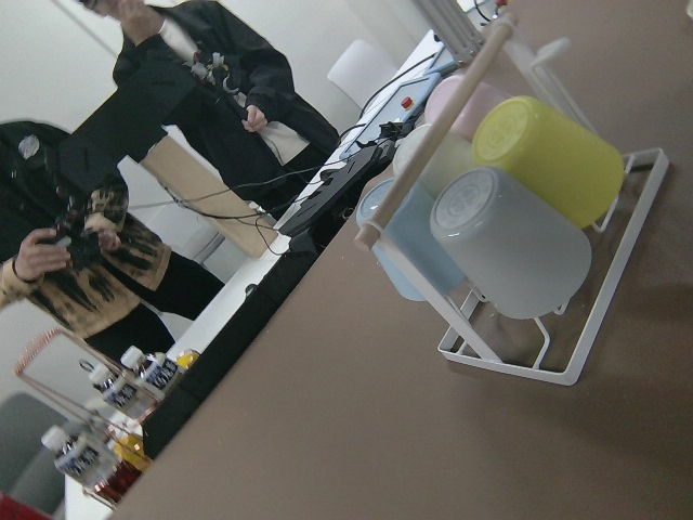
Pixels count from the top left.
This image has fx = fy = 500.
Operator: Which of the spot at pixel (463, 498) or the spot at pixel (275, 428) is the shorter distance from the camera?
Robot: spot at pixel (463, 498)
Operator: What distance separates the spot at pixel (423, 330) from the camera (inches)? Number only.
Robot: 20.2
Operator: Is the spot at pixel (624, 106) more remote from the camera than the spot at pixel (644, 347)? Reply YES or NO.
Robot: YES
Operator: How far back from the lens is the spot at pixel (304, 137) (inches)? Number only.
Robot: 69.7
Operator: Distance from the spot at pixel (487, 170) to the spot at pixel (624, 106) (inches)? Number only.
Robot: 13.0
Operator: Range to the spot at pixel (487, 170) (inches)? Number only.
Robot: 11.9
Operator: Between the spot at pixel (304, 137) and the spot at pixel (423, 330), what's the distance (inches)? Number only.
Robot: 54.2
